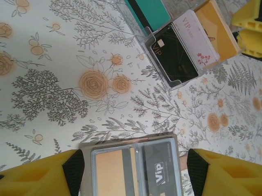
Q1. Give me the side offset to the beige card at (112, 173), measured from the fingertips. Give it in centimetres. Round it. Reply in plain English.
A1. The side-to-side move that centers the gripper on the beige card at (112, 173) is 3 centimetres to the left.

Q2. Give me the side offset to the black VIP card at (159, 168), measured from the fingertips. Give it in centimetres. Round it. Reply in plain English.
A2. The side-to-side move that centers the gripper on the black VIP card at (159, 168) is 4 centimetres to the right.

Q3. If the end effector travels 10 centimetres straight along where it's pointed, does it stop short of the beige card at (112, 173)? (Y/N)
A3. N.

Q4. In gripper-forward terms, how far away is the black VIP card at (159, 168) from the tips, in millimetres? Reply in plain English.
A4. Ignoring sideways offset, the black VIP card at (159, 168) is ahead of the fingertips along the tool axis by 95 millimetres.

